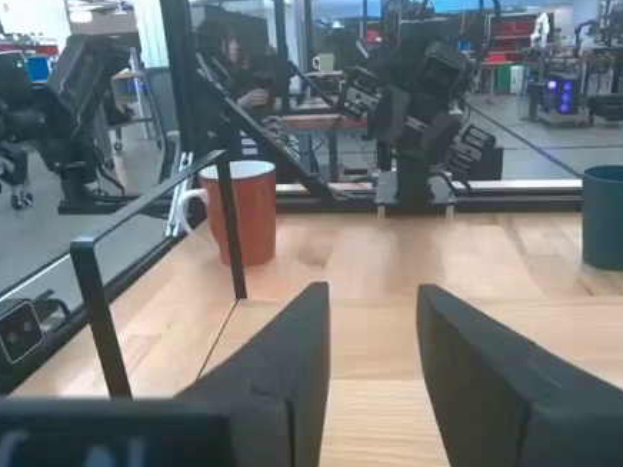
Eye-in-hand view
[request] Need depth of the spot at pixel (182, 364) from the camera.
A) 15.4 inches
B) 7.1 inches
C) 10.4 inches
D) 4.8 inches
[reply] A) 15.4 inches
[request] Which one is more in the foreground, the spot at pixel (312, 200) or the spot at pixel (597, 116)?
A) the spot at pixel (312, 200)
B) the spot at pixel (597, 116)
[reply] A) the spot at pixel (312, 200)
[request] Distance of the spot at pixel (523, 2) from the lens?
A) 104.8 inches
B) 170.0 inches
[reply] B) 170.0 inches
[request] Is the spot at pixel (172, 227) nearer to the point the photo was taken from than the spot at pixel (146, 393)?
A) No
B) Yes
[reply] A) No
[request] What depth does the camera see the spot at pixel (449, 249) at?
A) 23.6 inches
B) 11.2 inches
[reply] A) 23.6 inches
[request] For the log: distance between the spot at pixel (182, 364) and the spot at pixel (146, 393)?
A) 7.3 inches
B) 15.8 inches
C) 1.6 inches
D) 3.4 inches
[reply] C) 1.6 inches
